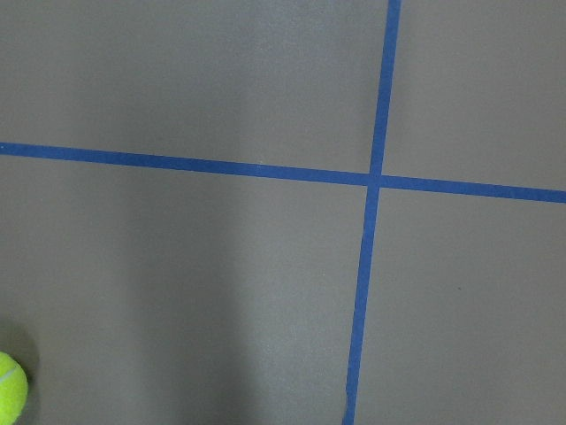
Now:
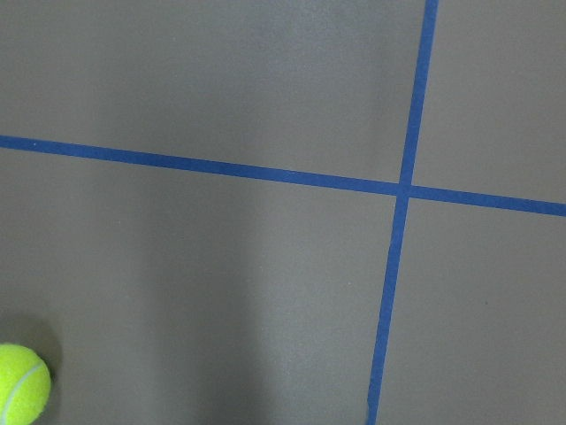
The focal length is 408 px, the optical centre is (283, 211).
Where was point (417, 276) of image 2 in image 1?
[391, 265]
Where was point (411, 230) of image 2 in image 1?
[383, 220]
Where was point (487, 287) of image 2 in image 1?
[459, 273]
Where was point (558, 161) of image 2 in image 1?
[524, 147]
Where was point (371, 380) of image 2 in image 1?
[349, 369]
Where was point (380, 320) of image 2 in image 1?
[356, 309]
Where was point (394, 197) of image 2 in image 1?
[365, 188]
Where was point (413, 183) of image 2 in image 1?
[383, 173]
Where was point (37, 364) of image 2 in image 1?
[13, 368]
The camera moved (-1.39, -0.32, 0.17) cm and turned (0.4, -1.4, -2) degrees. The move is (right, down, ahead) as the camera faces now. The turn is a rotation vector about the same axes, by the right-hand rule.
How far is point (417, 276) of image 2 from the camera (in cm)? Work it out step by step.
In image 1: (391, 265)
Lens distortion: small
Corrected for the turn = (391, 265) rotated by (-0.4, 1.4, 2) degrees = (400, 272)
Disparity in x = 400 - 417 = -17 px
Pixels from centre = 400 - 283 = 117 px
Depth = (focal length * move right - pixels from centre * move ahead) / disparity = (408 * (-1.39) - 117 * 0.17) / (-17) = (-567.12 - 19.89) / (-17) = -587.01 / (-17) = 34.5 cm
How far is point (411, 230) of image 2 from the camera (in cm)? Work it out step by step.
In image 1: (383, 220)
Lens distortion: small
Corrected for the turn = (383, 220) rotated by (-0.4, 1.4, 2) degrees = (393, 227)
Disparity in x = 393 - 411 = -18 px
Pixels from centre = 393 - 283 = 110 px
Depth = (focal length * move right - pixels from centre * move ahead) / disparity = (408 * (-1.39) - 110 * 0.17) / (-18) = (-567.12 - 18.7) / (-18) = -585.82 / (-18) = 32.5 cm
